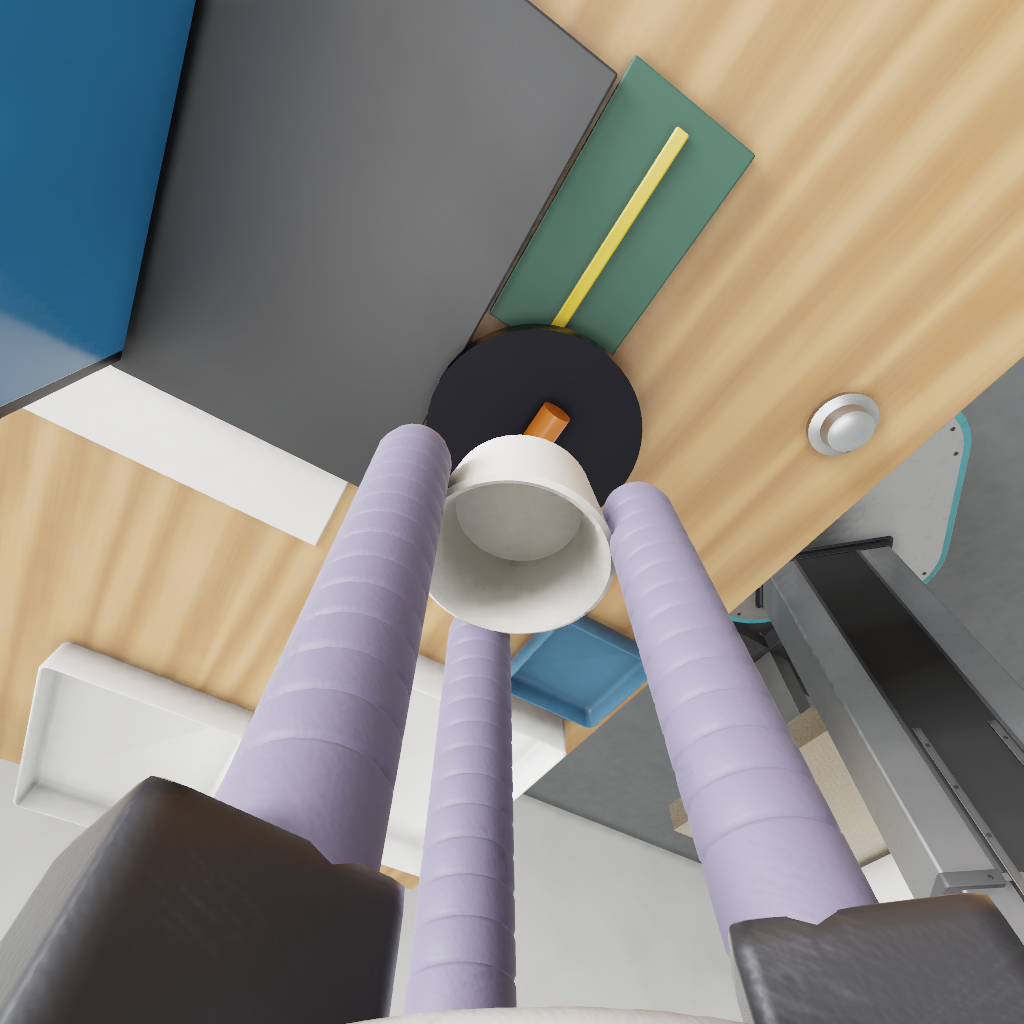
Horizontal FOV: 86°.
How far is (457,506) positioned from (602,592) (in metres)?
0.045

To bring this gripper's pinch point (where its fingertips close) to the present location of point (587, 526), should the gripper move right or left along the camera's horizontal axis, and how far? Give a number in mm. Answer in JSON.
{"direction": "right", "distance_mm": 20}

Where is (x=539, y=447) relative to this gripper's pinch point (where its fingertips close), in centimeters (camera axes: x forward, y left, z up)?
(-0.9, -0.7, 1.9)

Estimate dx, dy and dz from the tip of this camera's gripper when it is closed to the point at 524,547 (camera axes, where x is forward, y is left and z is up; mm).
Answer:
(10, -4, -6)

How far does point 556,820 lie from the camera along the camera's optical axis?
208.6 centimetres

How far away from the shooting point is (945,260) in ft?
1.288

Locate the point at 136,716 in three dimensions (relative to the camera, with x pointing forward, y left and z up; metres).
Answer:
(0.710, 0.491, -0.268)

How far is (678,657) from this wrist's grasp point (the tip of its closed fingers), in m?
0.066

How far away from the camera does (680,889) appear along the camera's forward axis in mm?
2161

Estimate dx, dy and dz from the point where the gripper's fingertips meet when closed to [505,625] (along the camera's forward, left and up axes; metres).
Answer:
(-0.002, 0.001, -0.026)

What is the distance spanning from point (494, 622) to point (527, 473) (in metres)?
0.045

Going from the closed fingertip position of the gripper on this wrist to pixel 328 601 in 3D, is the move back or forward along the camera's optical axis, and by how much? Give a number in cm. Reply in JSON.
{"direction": "back", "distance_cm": 7.2}

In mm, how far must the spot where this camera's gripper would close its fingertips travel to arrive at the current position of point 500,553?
15

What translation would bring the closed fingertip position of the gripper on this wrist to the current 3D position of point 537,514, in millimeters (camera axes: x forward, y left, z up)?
(3, -7, 3)

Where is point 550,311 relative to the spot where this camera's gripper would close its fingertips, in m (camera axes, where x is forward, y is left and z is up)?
(0.272, -0.030, 0.156)

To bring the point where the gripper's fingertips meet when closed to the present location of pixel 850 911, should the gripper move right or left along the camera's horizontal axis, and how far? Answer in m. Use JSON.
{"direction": "right", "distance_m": 0.033}

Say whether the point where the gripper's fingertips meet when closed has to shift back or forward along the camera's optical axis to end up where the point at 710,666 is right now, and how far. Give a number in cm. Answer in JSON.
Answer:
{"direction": "back", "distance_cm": 6.1}

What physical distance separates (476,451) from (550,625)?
0.156ft

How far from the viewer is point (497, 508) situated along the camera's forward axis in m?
0.144

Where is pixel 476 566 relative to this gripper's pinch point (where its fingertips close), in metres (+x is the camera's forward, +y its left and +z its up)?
(0.007, 0.009, -0.011)
